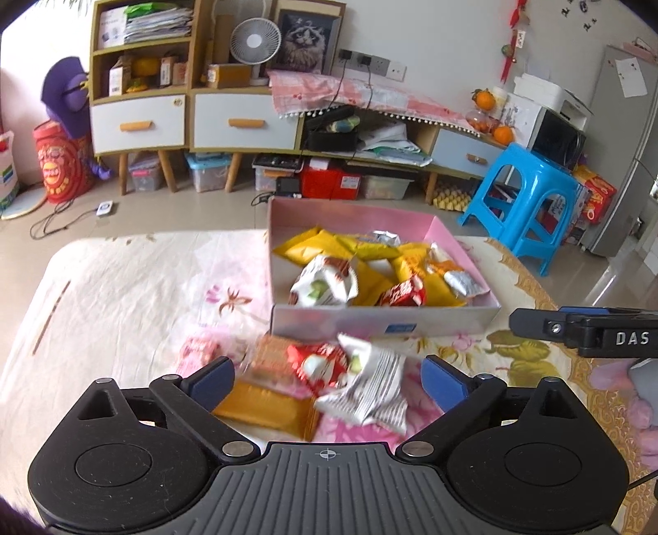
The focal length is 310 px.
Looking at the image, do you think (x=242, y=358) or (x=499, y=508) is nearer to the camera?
(x=499, y=508)

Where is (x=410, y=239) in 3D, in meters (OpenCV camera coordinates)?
(0.126, -0.071, 0.463)

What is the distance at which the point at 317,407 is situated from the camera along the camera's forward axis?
0.719 feet

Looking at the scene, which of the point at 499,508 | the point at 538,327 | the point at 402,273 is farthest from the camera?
the point at 402,273

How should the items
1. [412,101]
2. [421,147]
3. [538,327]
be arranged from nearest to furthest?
[538,327] < [412,101] < [421,147]

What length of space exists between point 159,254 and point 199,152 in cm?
86.6

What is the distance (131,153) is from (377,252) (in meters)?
1.11

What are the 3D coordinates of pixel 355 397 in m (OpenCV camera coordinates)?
(0.020, 0.085, 0.222)

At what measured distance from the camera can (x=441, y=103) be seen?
1.22 metres

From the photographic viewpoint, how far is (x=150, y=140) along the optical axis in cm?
84.8

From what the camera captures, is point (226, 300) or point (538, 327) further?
point (226, 300)

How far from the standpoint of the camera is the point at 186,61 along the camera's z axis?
814 millimetres

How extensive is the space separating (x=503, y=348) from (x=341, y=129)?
0.91m

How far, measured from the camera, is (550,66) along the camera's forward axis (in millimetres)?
1072

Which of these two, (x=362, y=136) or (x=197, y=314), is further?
(x=362, y=136)

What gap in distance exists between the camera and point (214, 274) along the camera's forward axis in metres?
0.33

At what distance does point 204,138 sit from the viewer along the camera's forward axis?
2.988 feet

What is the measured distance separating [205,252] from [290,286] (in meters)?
0.12

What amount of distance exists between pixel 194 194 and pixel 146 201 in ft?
0.64

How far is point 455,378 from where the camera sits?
10.5cm

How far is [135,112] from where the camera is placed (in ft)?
2.50

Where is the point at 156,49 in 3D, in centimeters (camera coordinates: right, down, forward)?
(-65.2, -88.9, 76.0)

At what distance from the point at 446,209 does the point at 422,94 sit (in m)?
0.57
